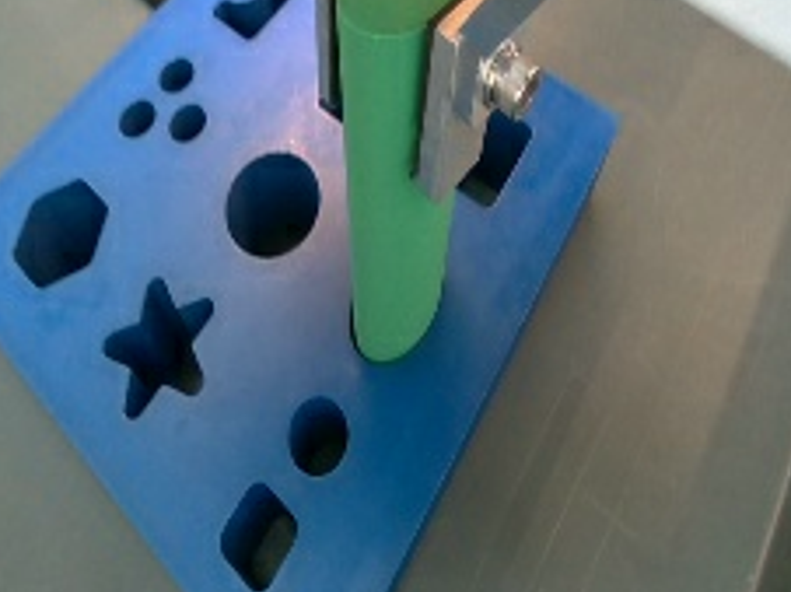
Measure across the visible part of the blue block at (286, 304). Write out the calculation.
Real span: about 23.2 cm
Endpoints: (28, 149), (479, 420)
Span in the image = sqrt((479 - 28)^2 + (420 - 149)^2) = 526 px
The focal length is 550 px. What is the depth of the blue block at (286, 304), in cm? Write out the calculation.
Depth = focal length * real span / span in the image = 550 * 23.2 / 526 = 24.3 cm
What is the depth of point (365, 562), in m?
0.188
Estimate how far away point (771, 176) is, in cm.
29.7
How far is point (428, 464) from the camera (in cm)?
20.0
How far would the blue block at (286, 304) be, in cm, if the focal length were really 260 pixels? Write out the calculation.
Depth = focal length * real span / span in the image = 260 * 23.2 / 526 = 11.5 cm
